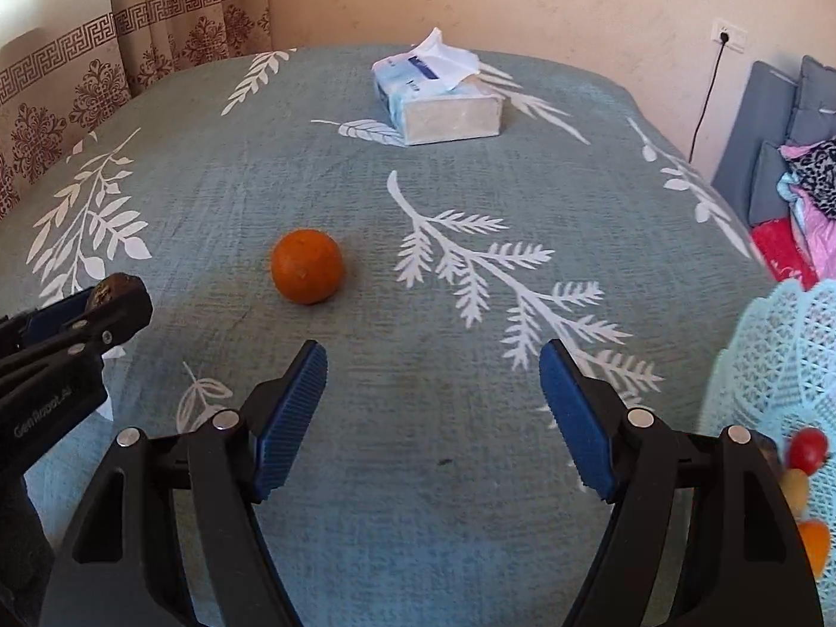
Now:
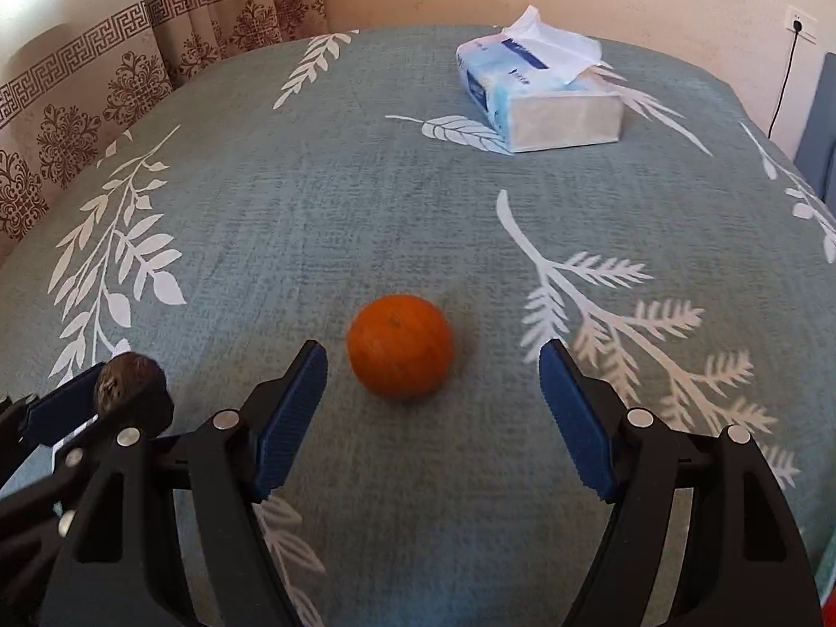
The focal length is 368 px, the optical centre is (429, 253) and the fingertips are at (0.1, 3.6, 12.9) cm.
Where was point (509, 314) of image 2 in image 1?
[388, 250]
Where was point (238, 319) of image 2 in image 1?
[192, 264]
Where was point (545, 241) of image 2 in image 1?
[421, 204]
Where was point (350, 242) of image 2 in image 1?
[278, 209]
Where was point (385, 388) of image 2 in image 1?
[293, 290]
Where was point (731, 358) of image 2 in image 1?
[580, 286]
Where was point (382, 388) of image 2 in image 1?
[290, 291]
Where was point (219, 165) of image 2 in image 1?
[176, 158]
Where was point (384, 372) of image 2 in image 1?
[291, 275]
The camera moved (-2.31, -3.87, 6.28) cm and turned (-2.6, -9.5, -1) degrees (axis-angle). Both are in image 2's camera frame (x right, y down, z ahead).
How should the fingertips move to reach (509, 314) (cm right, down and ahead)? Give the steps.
Same point in image 1: (388, 250)
Lens distortion: small
With the camera's turn undone = (388, 250) rotated by (2.6, 9.5, 1) degrees = (449, 233)
Shift in y = 233 - 314 = -81 px
Pixels from centre = 233 - 253 = -20 px
Depth = (focal length * move down - pixels from centre * move ahead) / shift = (368 * (-3.87) - (-20) * 6.28) / (-81) = (-1424.16 - (-125.6)) / (-81) = -1298.56 / (-81) = 16.0 cm
Right of the camera = (x - centre x) * depth / focal length = (509 - 429) * 16.0 / 368 = 3.5 cm
Down from the camera = (y - centre y) * depth / focal length = (314 - 253) * 16.0 / 368 = 2.7 cm
Offset = (right, down, depth) - fingertips = (3.5, 2.7, 16.0) - (0.1, 3.6, 12.9) = (3.4, -0.9, 3.1) cm
Between the fingers? no
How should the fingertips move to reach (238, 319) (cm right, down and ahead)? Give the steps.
Same point in image 1: (192, 264)
Lens distortion: too large to triangulate
Estimated depth ≈ 16.5 cm
Right of the camera ≈ -9.6 cm
Down from the camera ≈ 3.4 cm
Offset = (right, down, depth) - fingertips = (-9.6, 3.4, 16.5) - (0.1, 3.6, 12.9) = (-9.7, -0.2, 3.6) cm
Between the fingers? no
